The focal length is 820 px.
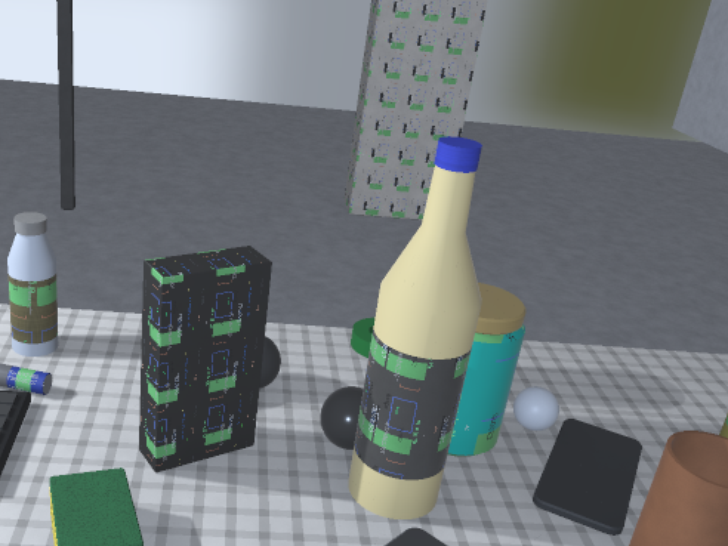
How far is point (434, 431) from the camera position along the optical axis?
2.081 feet

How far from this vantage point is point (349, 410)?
0.711 meters

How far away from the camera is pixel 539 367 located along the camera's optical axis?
93.9cm

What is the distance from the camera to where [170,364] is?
24.88 inches

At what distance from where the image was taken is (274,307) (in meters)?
2.524

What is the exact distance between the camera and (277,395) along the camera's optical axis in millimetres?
805

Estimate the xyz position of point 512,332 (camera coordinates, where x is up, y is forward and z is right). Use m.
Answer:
(-0.051, 0.718, 0.126)

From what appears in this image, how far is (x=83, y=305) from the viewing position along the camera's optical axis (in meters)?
2.354

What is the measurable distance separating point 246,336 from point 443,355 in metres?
0.166

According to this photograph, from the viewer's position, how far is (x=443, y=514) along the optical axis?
0.679m

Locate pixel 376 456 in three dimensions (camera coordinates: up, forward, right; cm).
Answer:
(-14.5, 64.7, 1.0)

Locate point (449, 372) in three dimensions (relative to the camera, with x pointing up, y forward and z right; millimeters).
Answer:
(-74, 615, 62)

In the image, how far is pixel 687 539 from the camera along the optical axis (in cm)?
59.6
